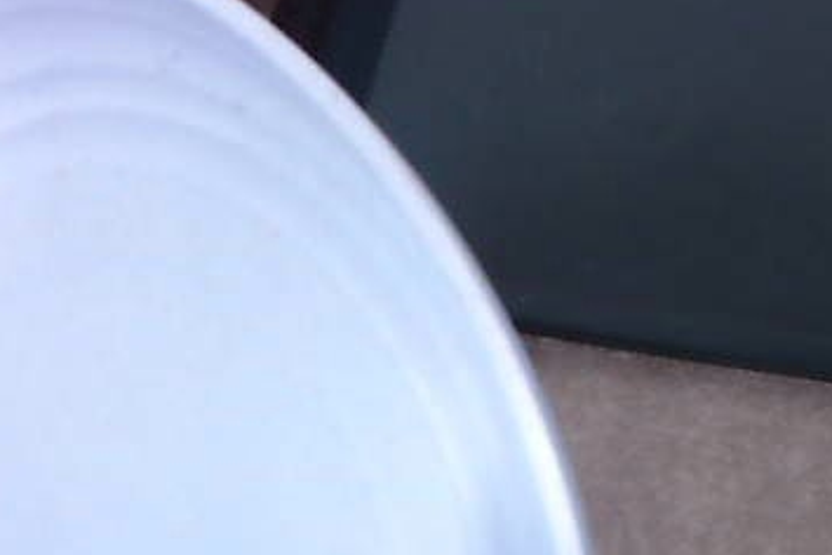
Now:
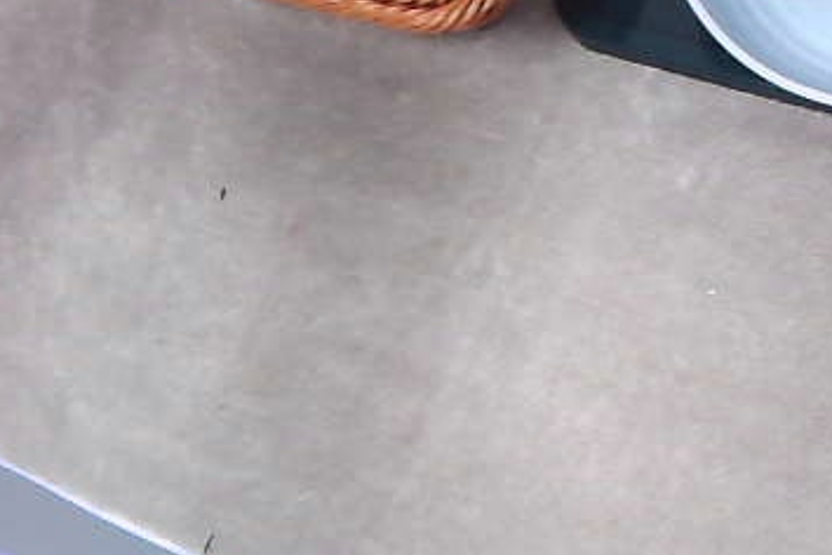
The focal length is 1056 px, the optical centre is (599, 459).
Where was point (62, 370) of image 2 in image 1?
out of view
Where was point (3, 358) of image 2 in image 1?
out of view
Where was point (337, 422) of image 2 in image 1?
out of view
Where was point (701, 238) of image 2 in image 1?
hidden
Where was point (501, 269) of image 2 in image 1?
hidden
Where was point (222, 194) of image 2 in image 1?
out of view
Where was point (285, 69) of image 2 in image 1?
out of view
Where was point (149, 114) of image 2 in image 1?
out of view
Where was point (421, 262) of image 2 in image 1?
hidden
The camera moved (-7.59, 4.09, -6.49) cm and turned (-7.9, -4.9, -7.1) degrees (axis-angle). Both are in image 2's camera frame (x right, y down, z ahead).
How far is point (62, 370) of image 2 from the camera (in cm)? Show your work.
Same point in image 1: out of view, so can't triangulate
Depth ≈ 49.6 cm
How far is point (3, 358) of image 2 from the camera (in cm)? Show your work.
Same point in image 1: out of view, so can't triangulate
Depth ≈ 50.9 cm
